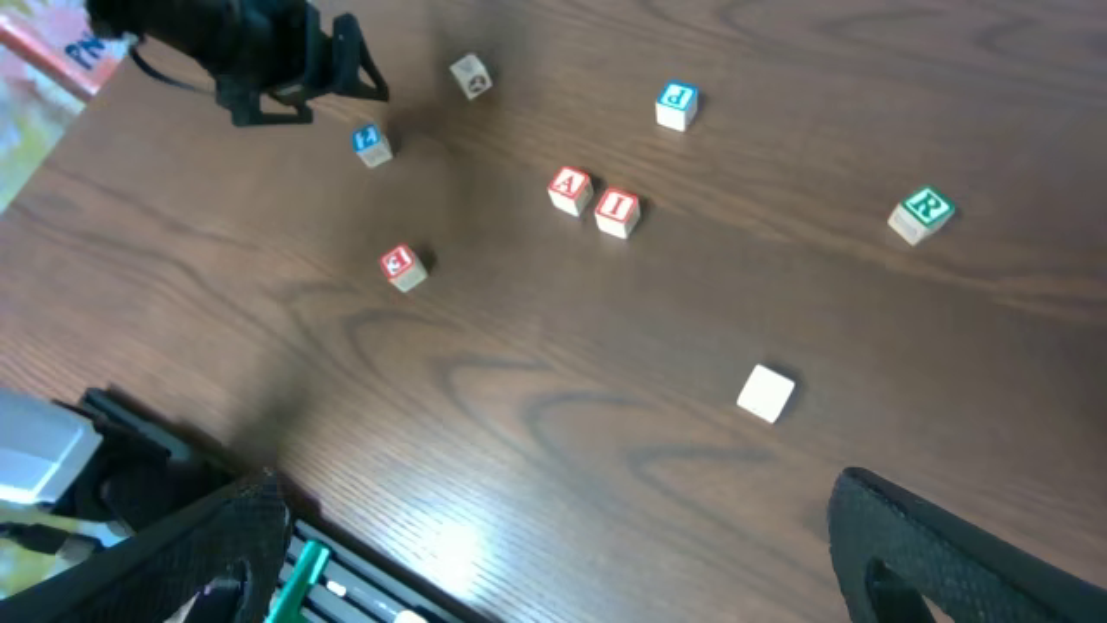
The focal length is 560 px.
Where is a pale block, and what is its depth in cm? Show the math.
Position in the image: (763, 398)
Opposite edges: (755, 413), (775, 373)
Size in pixels = sqrt((775 - 755)^2 + (413 - 373)^2) = 45 px
Actual size ≈ 3.4 cm
Depth = focal length * actual size / size in pixels = 560 * 3.4 / 45 = 42.3 cm
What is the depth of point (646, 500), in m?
0.440
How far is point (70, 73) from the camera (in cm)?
95.0
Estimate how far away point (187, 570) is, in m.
0.072
